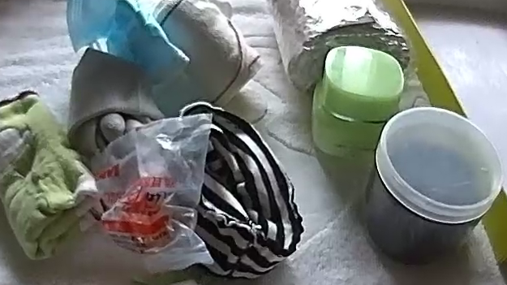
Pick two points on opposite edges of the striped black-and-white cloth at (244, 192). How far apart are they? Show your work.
Real size ≈ 8.7 cm
Edge pixels: (235, 116), (255, 275)
Apparent size = √((255 − 235)² + (275 − 116)²) = 160 px
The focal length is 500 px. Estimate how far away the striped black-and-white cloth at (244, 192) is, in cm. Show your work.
Distance from the camera = focal length × real size ÷ apparent size = 500 × 8.7 ÷ 160 = 27.2 cm
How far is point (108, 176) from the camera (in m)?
0.260
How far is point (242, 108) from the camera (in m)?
0.341
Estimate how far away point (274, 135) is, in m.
0.325
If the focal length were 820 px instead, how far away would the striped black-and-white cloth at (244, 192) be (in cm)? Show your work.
Distance from the camera = focal length × real size ÷ apparent size = 820 × 8.7 ÷ 160 = 44.6 cm
